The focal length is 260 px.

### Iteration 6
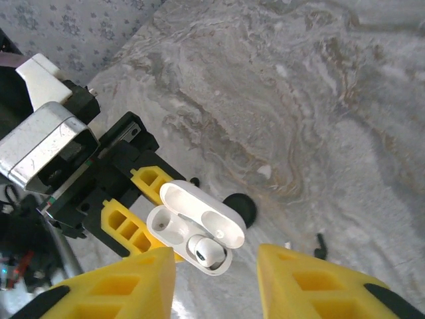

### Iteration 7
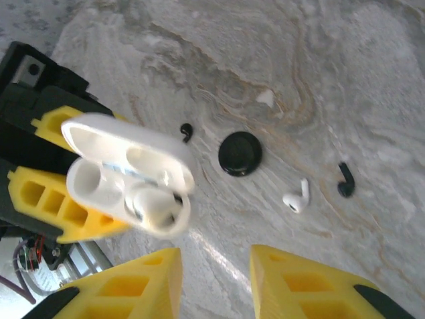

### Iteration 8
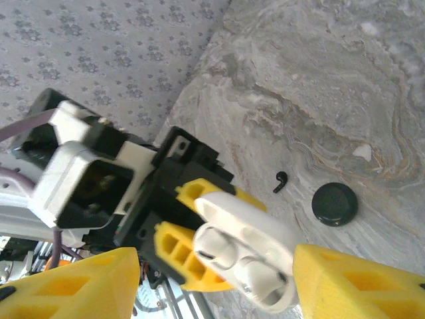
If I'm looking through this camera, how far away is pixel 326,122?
343 millimetres.
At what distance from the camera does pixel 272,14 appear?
519 millimetres.
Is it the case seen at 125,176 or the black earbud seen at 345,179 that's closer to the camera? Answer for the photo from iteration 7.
The case.
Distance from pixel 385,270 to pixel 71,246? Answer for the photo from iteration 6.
453 millimetres.
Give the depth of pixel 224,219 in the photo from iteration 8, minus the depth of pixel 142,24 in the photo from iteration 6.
-583 millimetres.
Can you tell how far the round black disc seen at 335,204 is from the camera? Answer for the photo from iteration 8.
281 millimetres.
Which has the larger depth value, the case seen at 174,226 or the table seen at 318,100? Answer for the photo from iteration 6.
The table.
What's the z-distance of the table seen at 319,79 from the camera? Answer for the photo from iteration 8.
377 millimetres.
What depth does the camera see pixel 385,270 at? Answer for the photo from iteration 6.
261 millimetres.
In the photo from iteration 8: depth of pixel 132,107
717 millimetres.
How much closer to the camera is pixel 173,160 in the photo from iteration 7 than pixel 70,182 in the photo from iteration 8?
37 millimetres.
